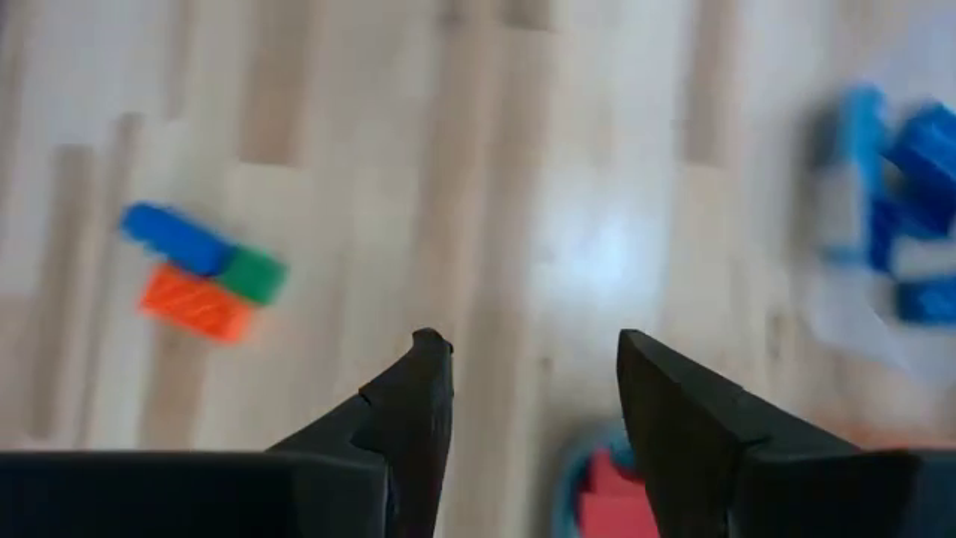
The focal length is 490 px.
Q: If the blue block at (197, 251) were pushed directly away from the centre of the photo, which way would it move in the image, left or right?
(A) right (B) left
A: (B) left
Q: If the gripper needs to retreat from the green block at (254, 275), does it go left or right from the camera's viewpoint?
(A) right (B) left
A: (A) right
Q: If this photo were rotated a quarter turn clockwise, which part would the blue block at (197, 251) end up in, top or bottom?
(A) top (B) bottom
A: (A) top
